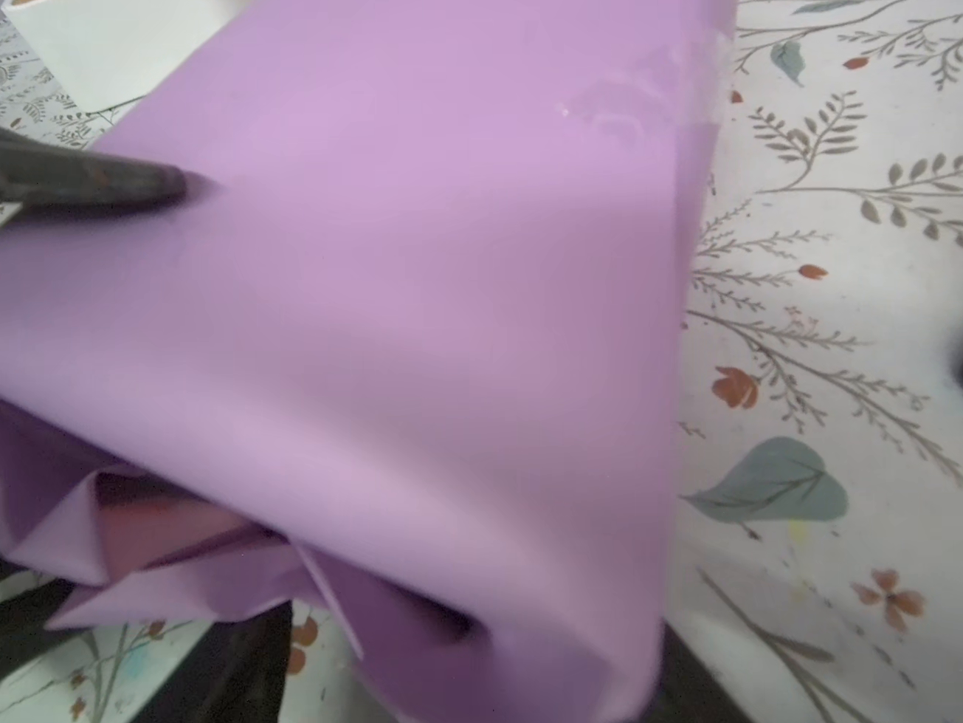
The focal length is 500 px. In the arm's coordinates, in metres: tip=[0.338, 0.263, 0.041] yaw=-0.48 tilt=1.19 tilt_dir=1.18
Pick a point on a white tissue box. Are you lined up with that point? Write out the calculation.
White tissue box: at (114, 12)
Spot straight below the gripper: (466, 624)
Offset right in the image ≈ -0.180 m
Offset up in the image ≈ 0.275 m
Image right, in the arm's axes = (cos(yaw), sin(yaw)) = (cos(-0.48), sin(-0.48)) = (0.887, -0.462)
Image up, in the arm's axes = (-sin(yaw), cos(yaw)) = (0.462, 0.887)
Move = offset right × image right + offset up × image up = -0.180 × (0.887, -0.462) + 0.275 × (0.462, 0.887) = (-0.033, 0.327) m
New position = tip + move = (0.338, 0.263) + (-0.033, 0.327) = (0.305, 0.590) m
Length of the move = √((-0.033)² + 0.327²) = 0.329 m
Lined up (within 0.02 m)? 0.329 ≥ 0.02, so no
